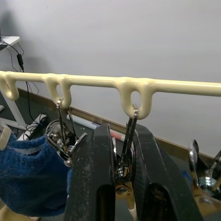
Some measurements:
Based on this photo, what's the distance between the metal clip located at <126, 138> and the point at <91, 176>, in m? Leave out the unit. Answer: 0.033
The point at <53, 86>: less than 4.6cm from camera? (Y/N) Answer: N.
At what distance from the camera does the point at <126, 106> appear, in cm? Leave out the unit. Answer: 8.0
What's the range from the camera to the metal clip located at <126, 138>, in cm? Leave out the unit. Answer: 8.9
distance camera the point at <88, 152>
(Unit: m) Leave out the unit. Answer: 0.072
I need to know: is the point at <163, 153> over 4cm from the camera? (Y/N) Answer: Y.
